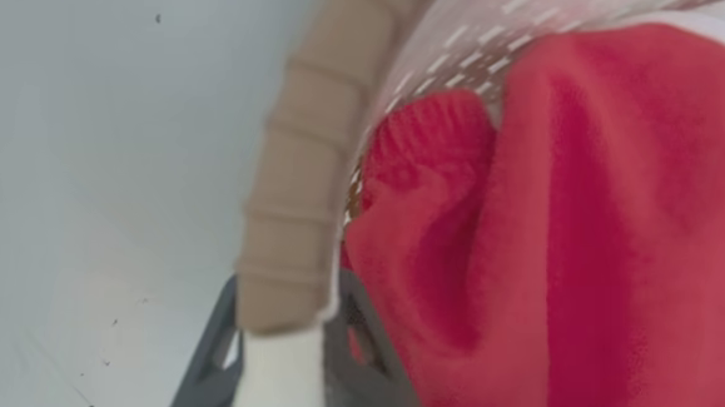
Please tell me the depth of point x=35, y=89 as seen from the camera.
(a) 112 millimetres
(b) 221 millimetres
b
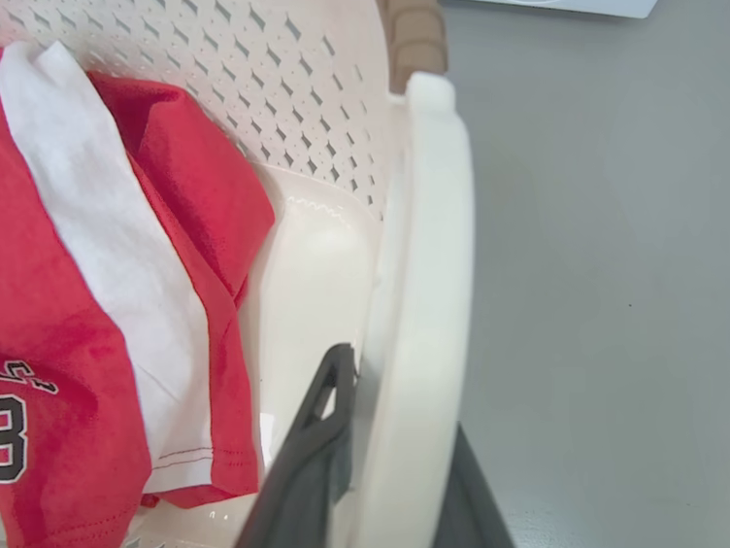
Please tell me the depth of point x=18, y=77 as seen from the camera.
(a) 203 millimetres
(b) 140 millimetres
b
